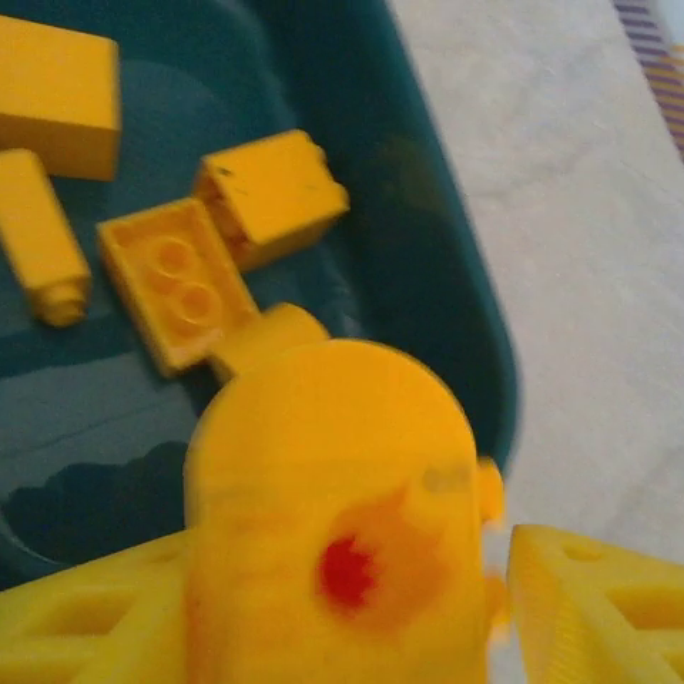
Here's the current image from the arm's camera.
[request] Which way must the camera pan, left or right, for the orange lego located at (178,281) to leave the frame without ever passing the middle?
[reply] Right
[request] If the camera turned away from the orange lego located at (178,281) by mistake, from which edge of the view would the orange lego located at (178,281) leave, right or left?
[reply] Left
